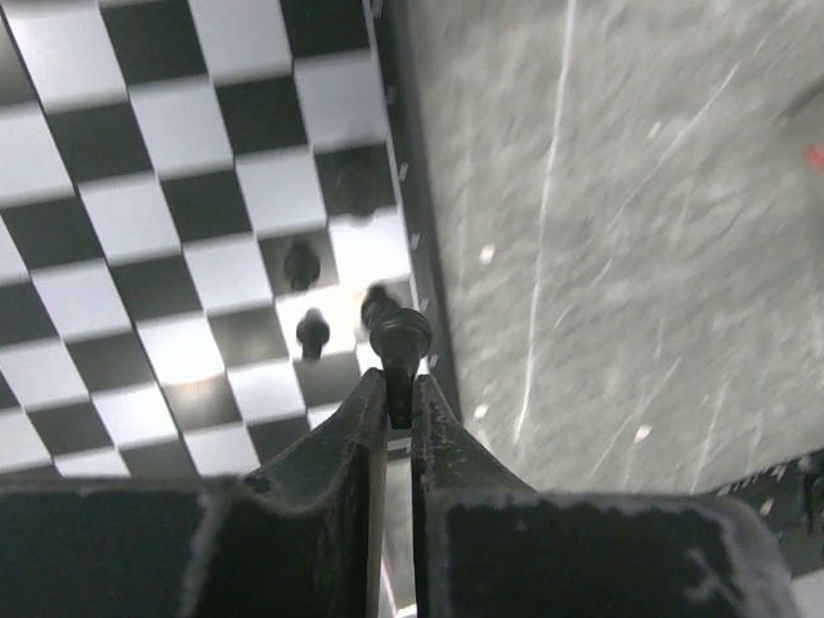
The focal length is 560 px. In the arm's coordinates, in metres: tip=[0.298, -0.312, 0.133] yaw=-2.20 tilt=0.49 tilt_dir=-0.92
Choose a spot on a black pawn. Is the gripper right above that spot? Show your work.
Black pawn: at (313, 331)
Spot straight below the gripper: (376, 249)
Error right in the image ≈ -0.030 m
Error up in the image ≈ -0.039 m
Image right, in the arm's axes = (cos(yaw), sin(yaw)) = (cos(-2.20), sin(-2.20)) = (-0.589, -0.808)
Image up, in the arm's axes = (-sin(yaw), cos(yaw)) = (0.808, -0.589)
Move = error right * image right + error up * image up = -0.030 * (-0.589, -0.808) + (-0.039) * (0.808, -0.589) = (-0.014, 0.047) m
Target = tip + move = (0.298, -0.312) + (-0.014, 0.047) = (0.284, -0.265) m
Length of the move = sqrt((-0.014)^2 + 0.047^2) = 0.049 m
Lined up (within 0.02 m)? 0.049 >= 0.02, so no
